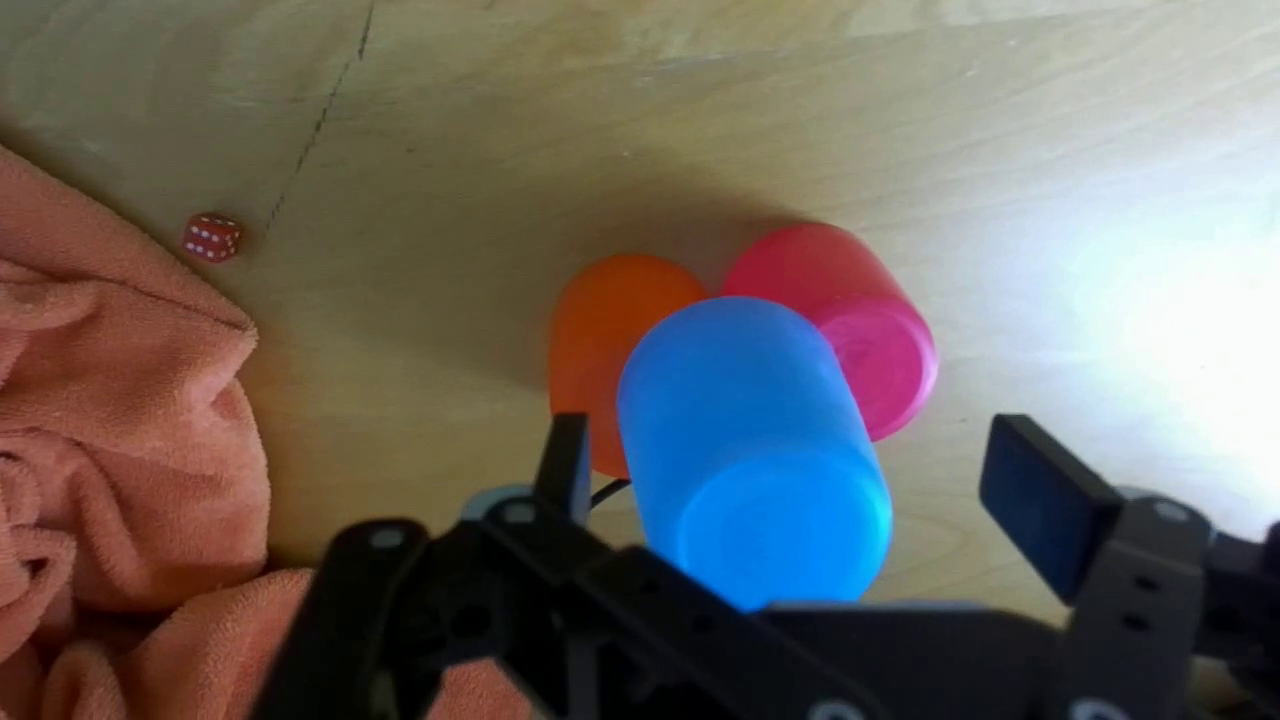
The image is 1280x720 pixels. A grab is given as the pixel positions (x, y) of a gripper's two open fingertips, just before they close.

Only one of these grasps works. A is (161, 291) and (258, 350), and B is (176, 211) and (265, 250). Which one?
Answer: B

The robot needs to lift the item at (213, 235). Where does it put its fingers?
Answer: [[174, 215], [264, 255]]

